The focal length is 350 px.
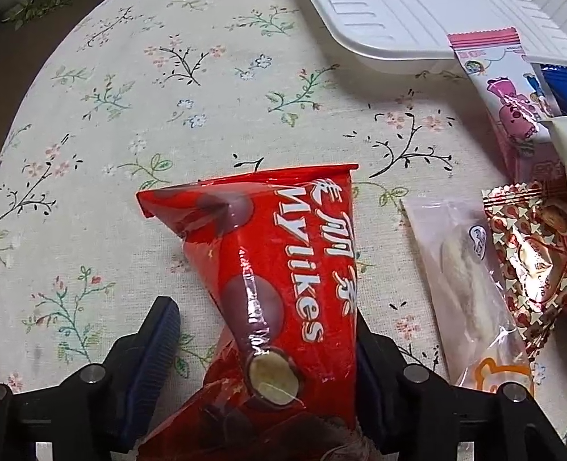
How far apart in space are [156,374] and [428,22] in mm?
250

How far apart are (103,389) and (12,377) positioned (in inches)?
3.66

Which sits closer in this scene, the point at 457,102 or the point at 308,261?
the point at 308,261

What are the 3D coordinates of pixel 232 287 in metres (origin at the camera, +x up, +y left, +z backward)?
(-0.014, 0.013, -0.086)

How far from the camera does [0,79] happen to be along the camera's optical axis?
97.3cm

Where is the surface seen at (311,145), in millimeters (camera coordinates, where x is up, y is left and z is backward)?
(38, -13, -153)

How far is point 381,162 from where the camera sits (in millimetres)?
149

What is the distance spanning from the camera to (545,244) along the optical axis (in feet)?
0.381

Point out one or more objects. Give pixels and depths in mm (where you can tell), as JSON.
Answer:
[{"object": "clear cracker packet", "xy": [468, 283]}, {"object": "pink packet", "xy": [502, 96], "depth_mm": 127}, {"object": "empty white tray", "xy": [407, 0], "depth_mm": 203}]

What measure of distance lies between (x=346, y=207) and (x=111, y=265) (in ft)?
0.318

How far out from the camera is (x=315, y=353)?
0.082 meters

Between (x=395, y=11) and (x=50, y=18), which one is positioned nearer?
(x=395, y=11)

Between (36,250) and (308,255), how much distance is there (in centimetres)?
13.0

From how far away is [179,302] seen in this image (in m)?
0.127

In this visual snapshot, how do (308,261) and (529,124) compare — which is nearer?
(308,261)

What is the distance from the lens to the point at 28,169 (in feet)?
0.506

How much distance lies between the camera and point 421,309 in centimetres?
12.3

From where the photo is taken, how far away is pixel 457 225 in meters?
0.128
